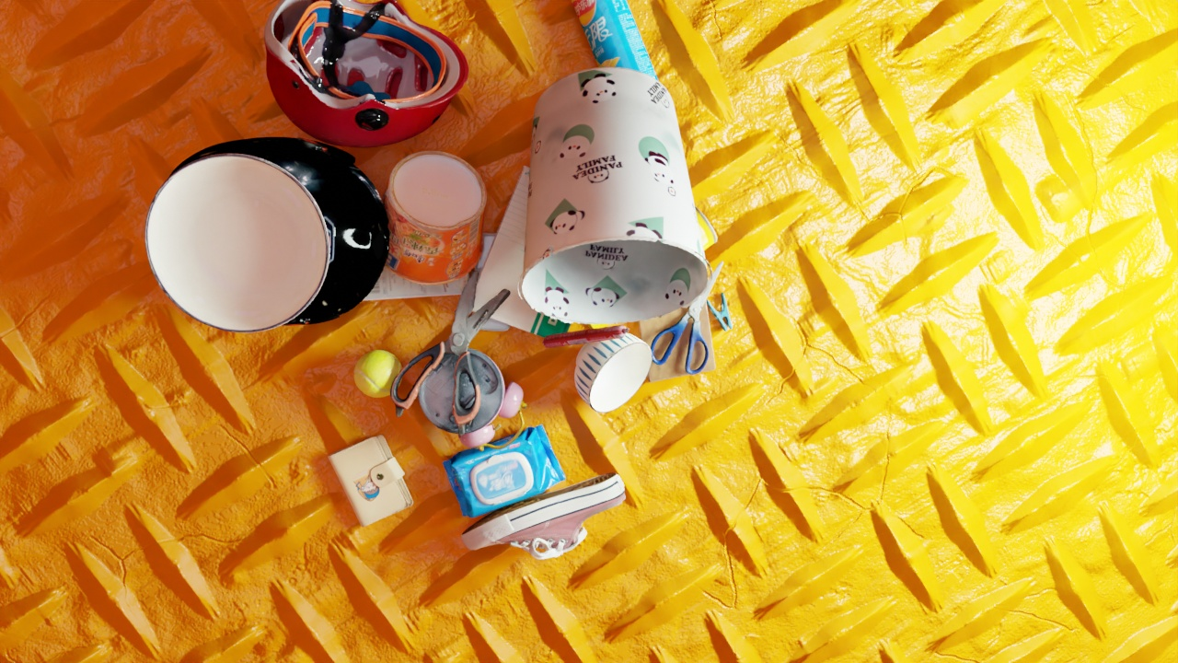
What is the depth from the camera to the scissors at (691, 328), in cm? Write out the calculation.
Opposite edges: (720, 262), (710, 369)
True size across the line of sight ~ 15.1 cm
Size in the image = sqrt((720 - 710)**2 + (369 - 262)**2) = 107 px
Focal length ~ 840 px
Depth = focal length * true size / size in the image = 840 * 15.1 / 107 = 118.5 cm
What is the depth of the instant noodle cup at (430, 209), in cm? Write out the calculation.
Opposite edges: (434, 150), (434, 284)
True size across the line of sight ~ 17.1 cm
Size in the image = 284 - 150 = 134 px
Depth = focal length * true size / size in the image = 840 * 17.1 / 134 = 107.2 cm
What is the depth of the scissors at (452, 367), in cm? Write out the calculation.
Opposite edges: (509, 291), (422, 410)
True size across the line of sight ~ 19.8 cm
Size in the image = sqrt((509 - 422)**2 + (410 - 291)**2) = 147 px
Depth = focal length * true size / size in the image = 840 * 19.8 / 147 = 113.1 cm
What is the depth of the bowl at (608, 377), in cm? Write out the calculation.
Opposite edges: (612, 338), (612, 410)
True size across the line of sight ~ 10.0 cm
Size in the image = 410 - 338 = 72 px
Depth = focal length * true size / size in the image = 840 * 10.0 / 72 = 116.7 cm
